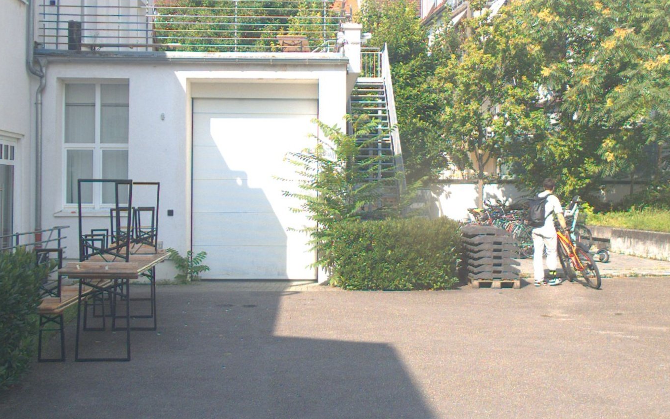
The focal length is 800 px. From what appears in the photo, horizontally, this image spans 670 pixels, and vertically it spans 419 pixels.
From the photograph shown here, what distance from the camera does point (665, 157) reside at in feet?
78.3

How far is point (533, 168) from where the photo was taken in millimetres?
23490

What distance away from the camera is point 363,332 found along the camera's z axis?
29.4ft

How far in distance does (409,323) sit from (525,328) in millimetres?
1359

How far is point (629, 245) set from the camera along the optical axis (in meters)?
18.7

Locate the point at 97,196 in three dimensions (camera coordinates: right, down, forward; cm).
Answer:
(-448, -23, 1505)

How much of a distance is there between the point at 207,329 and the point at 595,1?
16811 mm

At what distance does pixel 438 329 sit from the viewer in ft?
30.3

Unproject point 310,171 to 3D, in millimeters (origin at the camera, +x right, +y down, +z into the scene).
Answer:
(-480, -702, 15443)

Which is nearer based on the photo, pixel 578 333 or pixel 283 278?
pixel 578 333

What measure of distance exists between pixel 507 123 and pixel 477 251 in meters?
9.45

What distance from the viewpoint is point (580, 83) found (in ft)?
67.9

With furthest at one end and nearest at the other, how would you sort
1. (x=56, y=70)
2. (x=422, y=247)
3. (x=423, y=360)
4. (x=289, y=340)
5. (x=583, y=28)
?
(x=583, y=28) → (x=56, y=70) → (x=422, y=247) → (x=289, y=340) → (x=423, y=360)

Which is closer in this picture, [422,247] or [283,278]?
[422,247]

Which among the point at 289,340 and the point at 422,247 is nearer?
the point at 289,340

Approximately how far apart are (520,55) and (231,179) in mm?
9605

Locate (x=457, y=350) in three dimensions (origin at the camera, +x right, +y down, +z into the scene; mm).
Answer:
(1198, 1310, 7847)

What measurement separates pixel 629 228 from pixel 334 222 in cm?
824

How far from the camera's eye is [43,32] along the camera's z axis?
49.3 ft

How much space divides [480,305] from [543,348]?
122 inches

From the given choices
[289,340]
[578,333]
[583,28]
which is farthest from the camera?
[583,28]

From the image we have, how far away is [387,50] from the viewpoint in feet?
84.3

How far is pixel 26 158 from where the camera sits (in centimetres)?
1427
